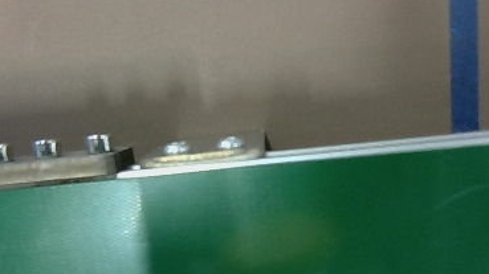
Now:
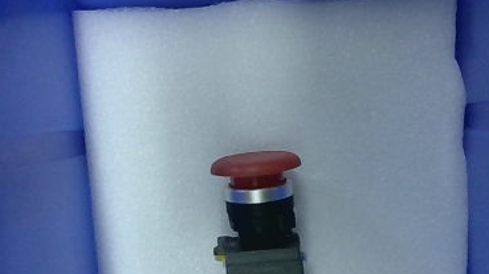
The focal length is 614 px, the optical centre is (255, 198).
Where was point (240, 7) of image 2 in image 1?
out of view
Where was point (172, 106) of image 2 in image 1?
out of view
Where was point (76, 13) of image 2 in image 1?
out of view
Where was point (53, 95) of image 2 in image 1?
out of view
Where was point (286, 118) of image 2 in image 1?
out of view
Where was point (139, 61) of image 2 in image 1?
out of view
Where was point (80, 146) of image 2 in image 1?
out of view
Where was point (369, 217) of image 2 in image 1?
out of view
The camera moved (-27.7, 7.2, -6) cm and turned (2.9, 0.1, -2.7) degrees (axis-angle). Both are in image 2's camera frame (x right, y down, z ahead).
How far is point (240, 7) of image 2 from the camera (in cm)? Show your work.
Same point in image 1: out of view, so can't triangulate
Estimated depth ≈ 26.8 cm
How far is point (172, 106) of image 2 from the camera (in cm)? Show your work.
Same point in image 1: out of view, so can't triangulate
Estimated depth ≈ 27.5 cm
